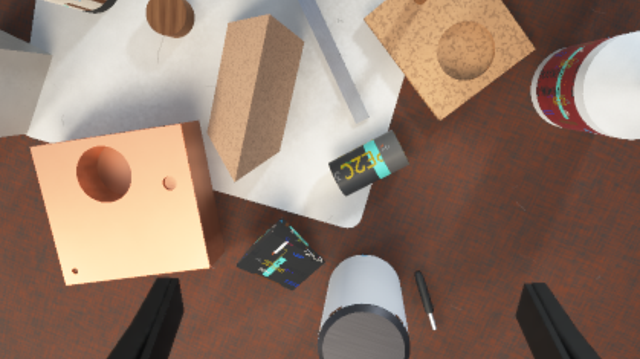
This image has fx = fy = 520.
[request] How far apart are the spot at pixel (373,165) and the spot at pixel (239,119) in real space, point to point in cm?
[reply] 14.2cm
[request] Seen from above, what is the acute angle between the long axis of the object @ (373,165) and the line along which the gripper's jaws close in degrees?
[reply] 29 degrees
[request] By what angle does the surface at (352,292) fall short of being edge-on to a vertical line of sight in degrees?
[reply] 0 degrees
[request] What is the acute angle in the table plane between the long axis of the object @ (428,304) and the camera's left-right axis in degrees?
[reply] 72 degrees
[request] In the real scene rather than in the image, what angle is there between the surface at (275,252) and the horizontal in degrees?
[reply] 44 degrees
